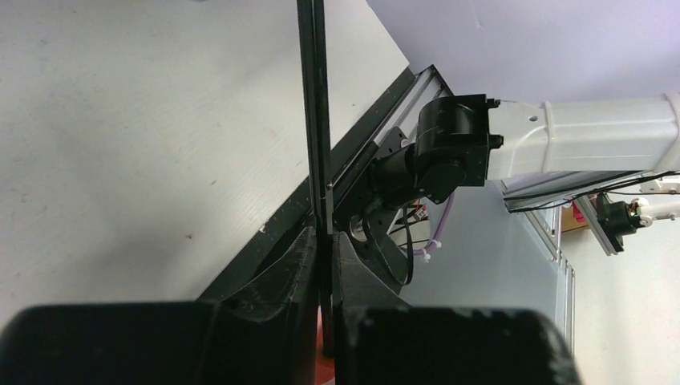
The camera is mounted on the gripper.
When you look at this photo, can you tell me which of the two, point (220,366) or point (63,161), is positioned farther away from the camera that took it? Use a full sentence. When point (220,366) and point (63,161) are compared by camera distance, the farther is point (63,161).
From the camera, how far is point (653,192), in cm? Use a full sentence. The camera sees point (653,192) at a depth of 106.1 cm.
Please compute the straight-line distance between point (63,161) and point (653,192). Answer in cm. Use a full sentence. distance from point (63,161) to point (653,192) is roughly 142.7 cm
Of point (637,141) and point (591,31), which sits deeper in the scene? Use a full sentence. Ranking point (637,141) and point (591,31) by depth, the farther comes out as point (591,31).
